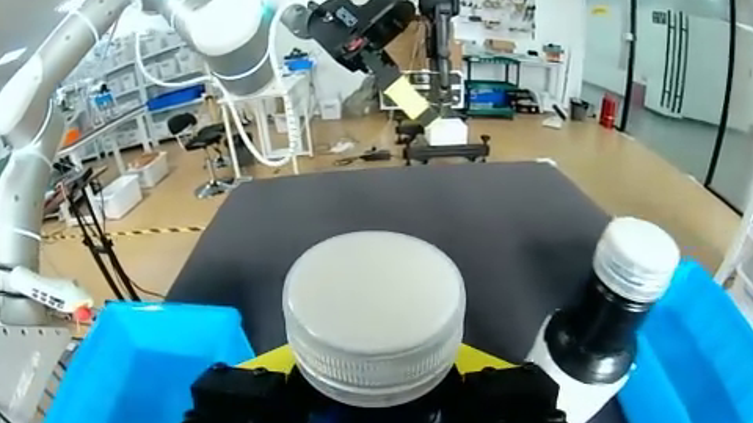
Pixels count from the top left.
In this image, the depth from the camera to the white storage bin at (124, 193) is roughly 204.3 centimetres.
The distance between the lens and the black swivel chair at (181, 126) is 208.4 centimetres.
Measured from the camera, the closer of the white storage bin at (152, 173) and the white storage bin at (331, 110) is the white storage bin at (152, 173).
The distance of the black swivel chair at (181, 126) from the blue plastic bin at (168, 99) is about 182.4 centimetres.
